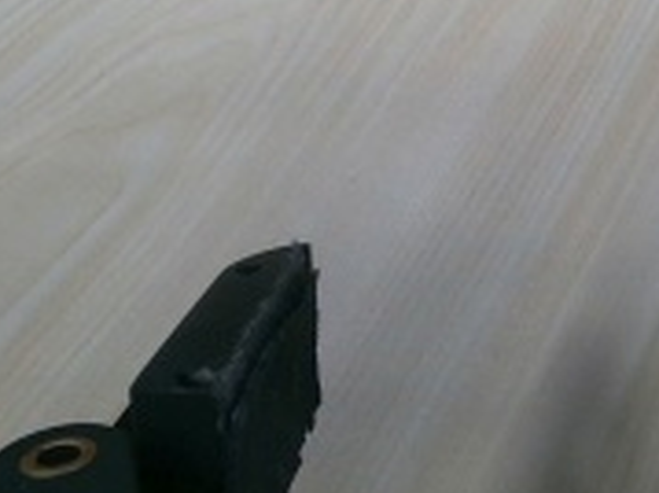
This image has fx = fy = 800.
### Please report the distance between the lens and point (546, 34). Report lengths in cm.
21.0 cm

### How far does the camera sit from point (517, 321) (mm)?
165 mm

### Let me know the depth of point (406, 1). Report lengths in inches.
8.8 in

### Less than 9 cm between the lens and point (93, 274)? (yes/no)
no

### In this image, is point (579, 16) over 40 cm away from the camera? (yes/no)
no

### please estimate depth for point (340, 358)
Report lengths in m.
0.166 m

